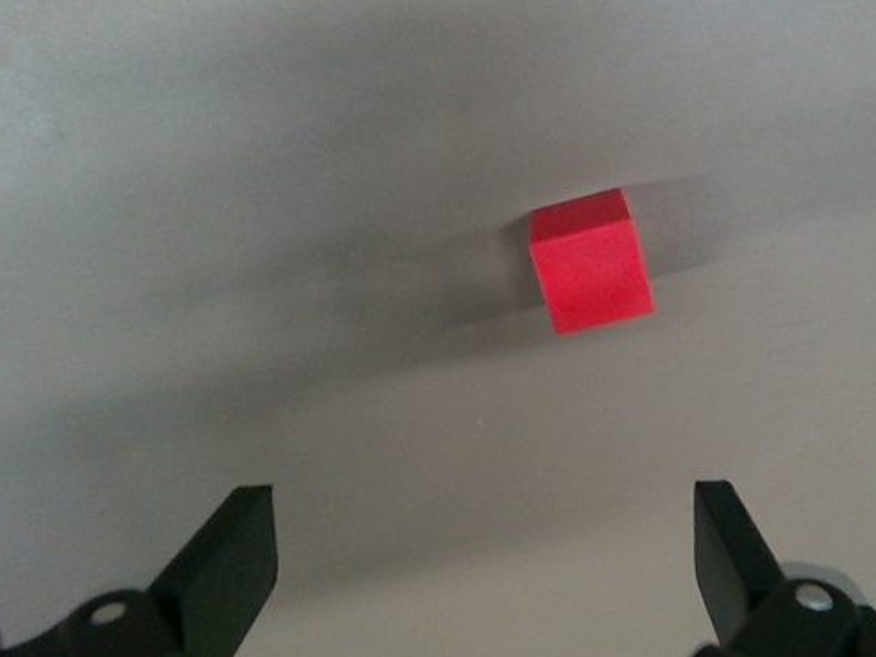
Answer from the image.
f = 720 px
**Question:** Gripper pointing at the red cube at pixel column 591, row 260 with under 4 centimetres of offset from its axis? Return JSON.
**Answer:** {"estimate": false}

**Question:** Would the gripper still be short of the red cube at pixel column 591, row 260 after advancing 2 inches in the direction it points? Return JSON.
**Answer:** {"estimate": true}

